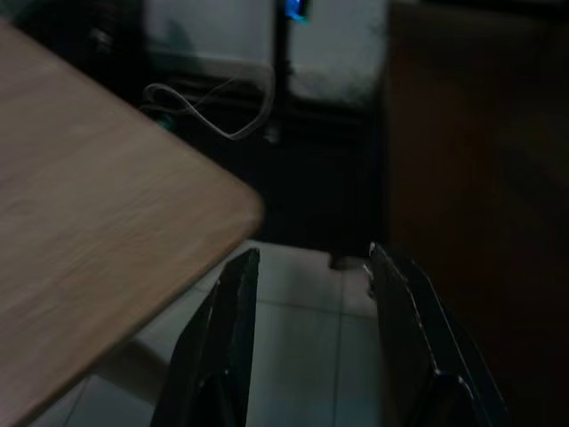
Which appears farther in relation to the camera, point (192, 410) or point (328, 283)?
point (328, 283)

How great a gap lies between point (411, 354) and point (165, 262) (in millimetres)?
154

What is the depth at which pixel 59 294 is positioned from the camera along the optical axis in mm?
183

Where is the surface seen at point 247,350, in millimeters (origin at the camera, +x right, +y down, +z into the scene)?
(-9, 31, 82)

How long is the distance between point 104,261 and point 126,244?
0.014 m

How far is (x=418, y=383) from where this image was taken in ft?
0.233

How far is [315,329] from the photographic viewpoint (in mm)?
841

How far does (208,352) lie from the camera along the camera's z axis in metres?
0.070

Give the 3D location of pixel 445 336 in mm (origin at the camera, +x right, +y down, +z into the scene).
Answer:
(31, 25, 72)

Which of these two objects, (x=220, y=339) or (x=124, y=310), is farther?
(x=124, y=310)

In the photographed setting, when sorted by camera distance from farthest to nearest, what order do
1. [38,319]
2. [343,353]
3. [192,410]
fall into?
[343,353] → [38,319] → [192,410]

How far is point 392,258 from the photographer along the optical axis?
0.319 feet

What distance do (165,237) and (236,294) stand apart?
0.138 metres

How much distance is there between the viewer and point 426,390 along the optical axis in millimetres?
68

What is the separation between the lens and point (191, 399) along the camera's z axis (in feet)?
0.205

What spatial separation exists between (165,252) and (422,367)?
0.162 meters

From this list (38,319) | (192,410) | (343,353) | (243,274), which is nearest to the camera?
(192,410)

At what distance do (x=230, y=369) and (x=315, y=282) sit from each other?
85.1cm

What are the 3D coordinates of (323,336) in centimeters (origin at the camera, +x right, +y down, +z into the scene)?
(8.2, 28.5, 83.3)

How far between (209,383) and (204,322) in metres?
0.015

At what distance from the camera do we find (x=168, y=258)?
0.200 m

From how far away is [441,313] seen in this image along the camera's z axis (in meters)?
0.076
